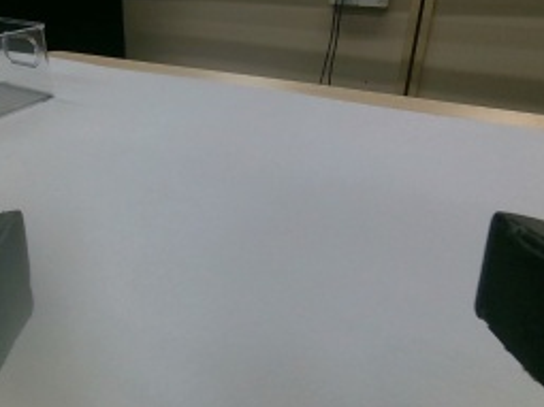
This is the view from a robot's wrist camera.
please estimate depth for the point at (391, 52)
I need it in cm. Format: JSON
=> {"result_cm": 150.5}
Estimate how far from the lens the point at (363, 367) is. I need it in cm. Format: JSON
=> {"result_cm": 18.7}
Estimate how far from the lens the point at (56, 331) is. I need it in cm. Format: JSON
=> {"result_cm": 19.3}
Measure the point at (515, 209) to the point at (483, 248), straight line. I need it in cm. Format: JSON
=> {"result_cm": 5.1}
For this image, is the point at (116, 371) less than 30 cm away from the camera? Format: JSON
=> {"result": true}
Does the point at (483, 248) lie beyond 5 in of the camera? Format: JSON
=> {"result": true}
